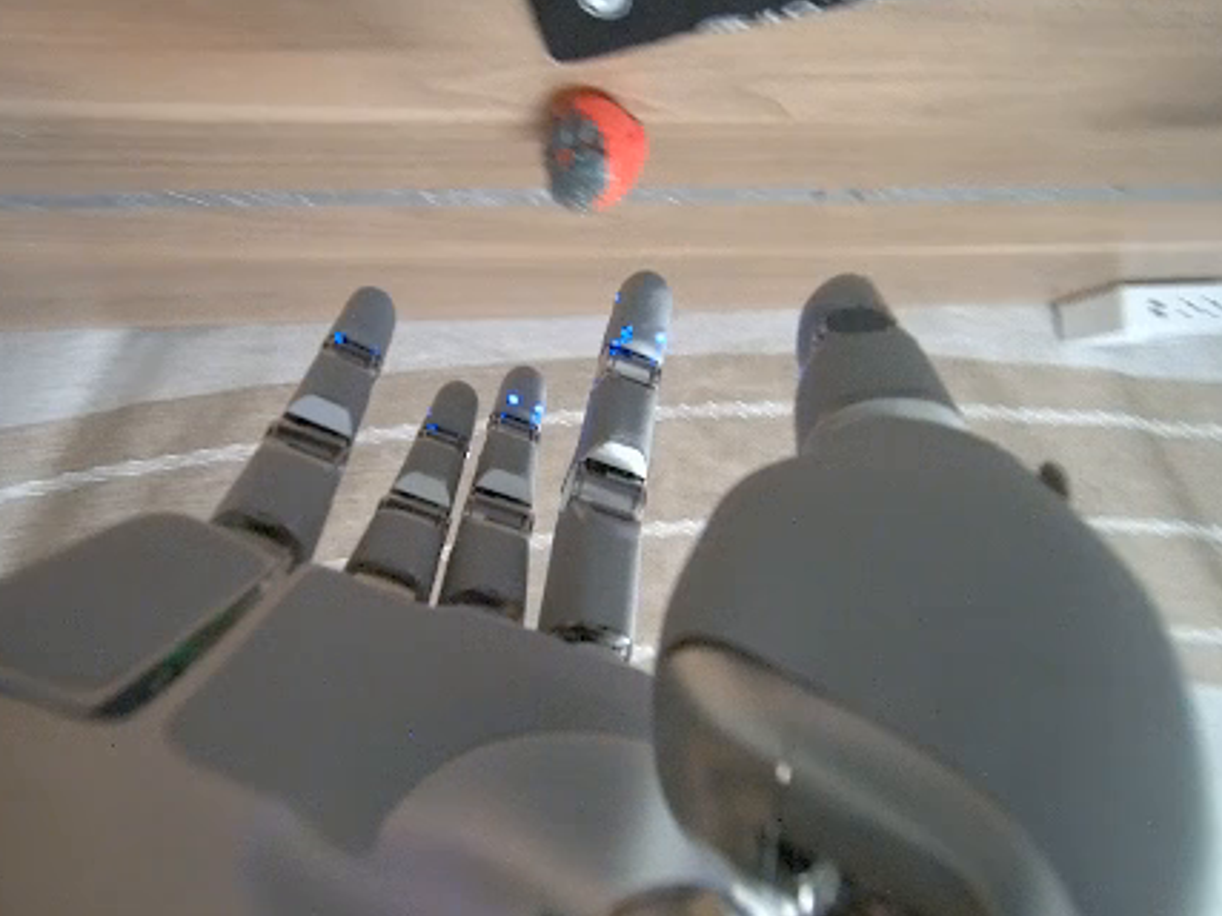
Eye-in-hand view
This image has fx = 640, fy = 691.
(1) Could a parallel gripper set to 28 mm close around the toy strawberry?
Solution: nope
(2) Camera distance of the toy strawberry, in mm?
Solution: about 257 mm
